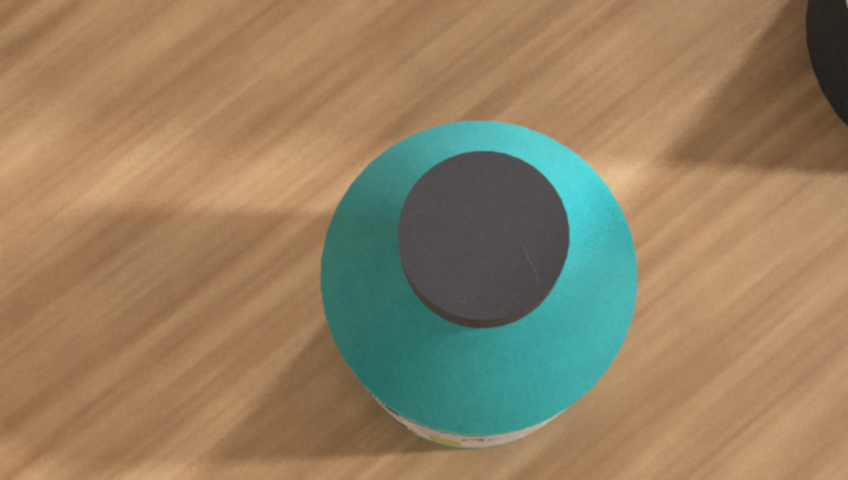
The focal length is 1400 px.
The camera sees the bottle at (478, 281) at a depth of 0.242 m.
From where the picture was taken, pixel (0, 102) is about 0.405 m away.
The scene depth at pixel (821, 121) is 0.399 m.
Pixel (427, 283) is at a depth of 0.242 m.
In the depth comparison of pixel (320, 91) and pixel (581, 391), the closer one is pixel (581, 391).
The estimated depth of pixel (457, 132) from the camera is 0.288 m.
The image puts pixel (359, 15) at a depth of 0.408 m.
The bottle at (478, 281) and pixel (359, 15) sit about 0.183 m from each other.
